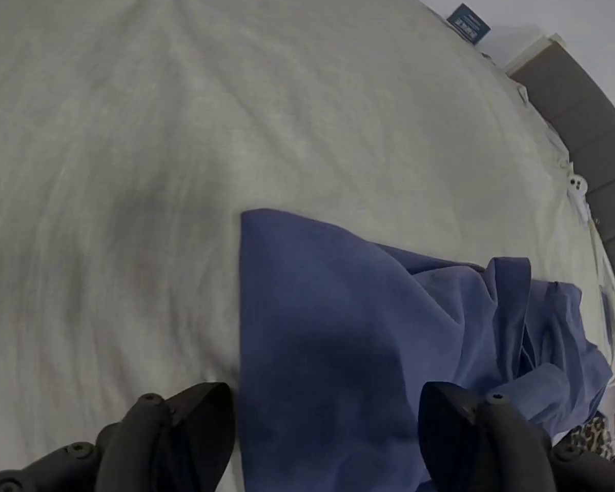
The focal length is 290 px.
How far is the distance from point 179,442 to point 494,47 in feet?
4.735

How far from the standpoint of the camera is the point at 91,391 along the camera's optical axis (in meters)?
0.075

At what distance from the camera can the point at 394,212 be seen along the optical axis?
0.182m

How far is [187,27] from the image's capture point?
15.9 centimetres

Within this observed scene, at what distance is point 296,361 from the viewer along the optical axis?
0.119 m

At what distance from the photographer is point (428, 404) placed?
100 millimetres

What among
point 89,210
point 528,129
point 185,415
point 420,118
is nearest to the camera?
point 185,415

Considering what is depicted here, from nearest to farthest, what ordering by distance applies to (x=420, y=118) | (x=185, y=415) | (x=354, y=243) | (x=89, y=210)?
(x=185, y=415) < (x=89, y=210) < (x=354, y=243) < (x=420, y=118)

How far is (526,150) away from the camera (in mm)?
445

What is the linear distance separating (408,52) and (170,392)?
1.459ft

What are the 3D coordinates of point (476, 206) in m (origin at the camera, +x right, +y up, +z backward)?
(0.160, 0.039, -0.244)

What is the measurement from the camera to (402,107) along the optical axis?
0.245m

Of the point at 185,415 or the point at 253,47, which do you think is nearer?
the point at 185,415

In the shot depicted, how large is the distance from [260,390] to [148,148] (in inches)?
4.64

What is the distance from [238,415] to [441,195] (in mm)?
213

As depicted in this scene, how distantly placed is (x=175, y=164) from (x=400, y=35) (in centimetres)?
42.0

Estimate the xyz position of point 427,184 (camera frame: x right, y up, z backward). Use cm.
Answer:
(9.4, 5.0, -21.4)

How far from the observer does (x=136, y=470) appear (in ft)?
0.151

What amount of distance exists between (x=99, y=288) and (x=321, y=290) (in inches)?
3.64

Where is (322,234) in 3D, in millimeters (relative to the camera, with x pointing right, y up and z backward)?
(7, 5, -135)

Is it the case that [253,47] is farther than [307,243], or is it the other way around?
[253,47]

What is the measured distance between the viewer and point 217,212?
125mm
